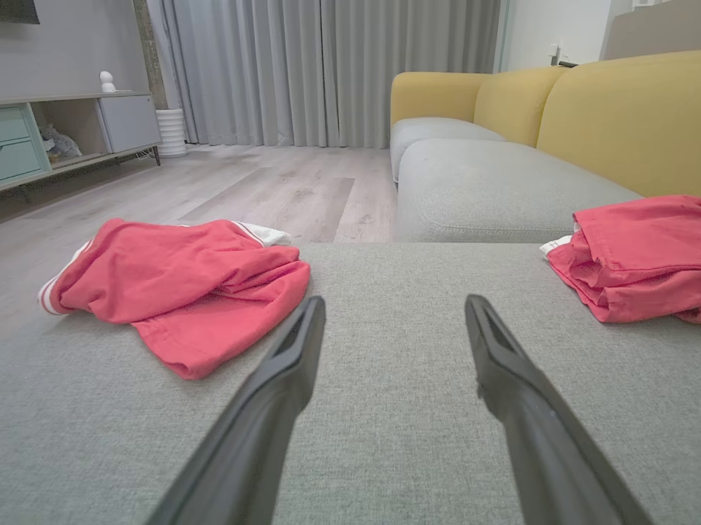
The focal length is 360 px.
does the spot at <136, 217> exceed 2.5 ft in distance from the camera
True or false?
true
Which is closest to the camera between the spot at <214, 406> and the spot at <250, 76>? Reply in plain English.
Looks like the spot at <214, 406>.
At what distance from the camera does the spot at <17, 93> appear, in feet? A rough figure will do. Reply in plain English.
Looks like 7 ft.
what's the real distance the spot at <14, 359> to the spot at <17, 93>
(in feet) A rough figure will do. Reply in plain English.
I get 9 ft.
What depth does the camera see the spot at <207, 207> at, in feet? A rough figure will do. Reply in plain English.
Close to 6 ft.
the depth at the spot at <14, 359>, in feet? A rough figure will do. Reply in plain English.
I'd say 1 ft.
